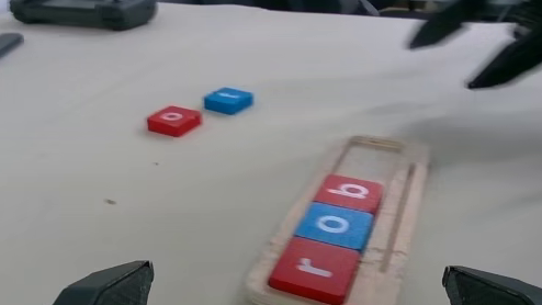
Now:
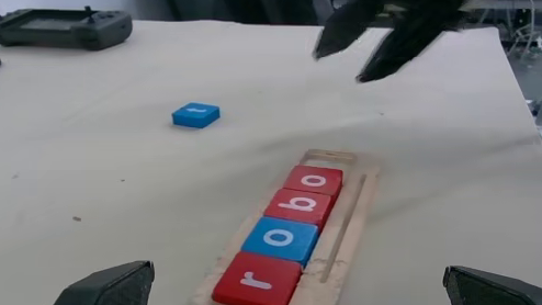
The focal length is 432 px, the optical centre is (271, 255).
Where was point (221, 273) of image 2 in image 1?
[275, 259]
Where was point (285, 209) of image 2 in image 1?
[336, 195]
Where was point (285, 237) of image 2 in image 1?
[340, 224]
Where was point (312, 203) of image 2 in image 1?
[363, 190]
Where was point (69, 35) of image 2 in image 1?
[93, 14]
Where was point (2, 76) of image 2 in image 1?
[23, 54]
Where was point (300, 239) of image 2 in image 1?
[355, 227]
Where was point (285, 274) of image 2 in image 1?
[343, 262]
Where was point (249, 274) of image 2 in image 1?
[306, 261]
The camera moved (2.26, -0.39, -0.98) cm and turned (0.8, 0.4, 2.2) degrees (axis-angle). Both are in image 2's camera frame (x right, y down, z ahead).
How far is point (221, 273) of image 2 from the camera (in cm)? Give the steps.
Same point in image 1: (275, 259)
Lens distortion: small
Without the rotation = (275, 259) rotated by (-0.8, -0.4, -2.2) degrees = (272, 265)
Parallax in x = 272 - 221 = 51 px
Pixels from centre = 272 - 271 = 1 px
Depth = (focal length · move right - pixels from centre · move ahead) / parallax = (432 · 2.26 - 1 · (-0.98)) / 51 = (976.32 - (-0.98)) / 51 = 977.3 / 51 = 19.2 cm
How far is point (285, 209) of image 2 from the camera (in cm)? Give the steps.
Same point in image 1: (336, 195)
Lens distortion: small
Without the rotation = (336, 195) rotated by (-0.8, -0.4, -2.2) degrees = (331, 199)
Parallax in x = 331 - 285 = 46 px
Pixels from centre = 331 - 271 = 60 px
Depth = (focal length · move right - pixels from centre · move ahead) / parallax = (432 · 2.26 - 60 · (-0.98)) / 46 = (976.32 - (-58.8)) / 46 = 1035.12 / 46 = 22.5 cm
